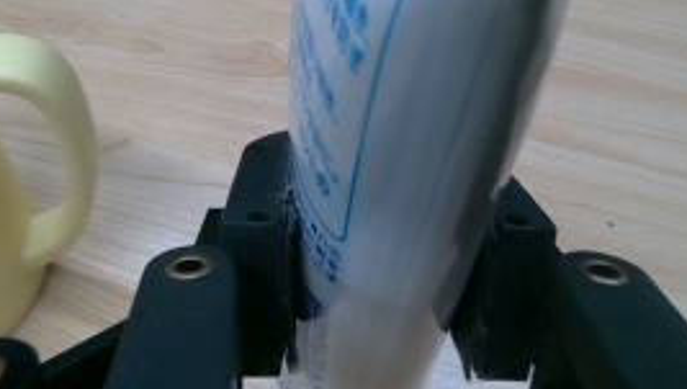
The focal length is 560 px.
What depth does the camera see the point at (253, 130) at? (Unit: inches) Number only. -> 9.0
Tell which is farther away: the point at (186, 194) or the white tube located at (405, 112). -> point at (186, 194)
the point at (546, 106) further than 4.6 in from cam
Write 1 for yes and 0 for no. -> 1
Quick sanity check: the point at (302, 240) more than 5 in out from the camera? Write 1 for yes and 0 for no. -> 0
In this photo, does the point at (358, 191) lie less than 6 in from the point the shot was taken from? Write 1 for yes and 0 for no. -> 1
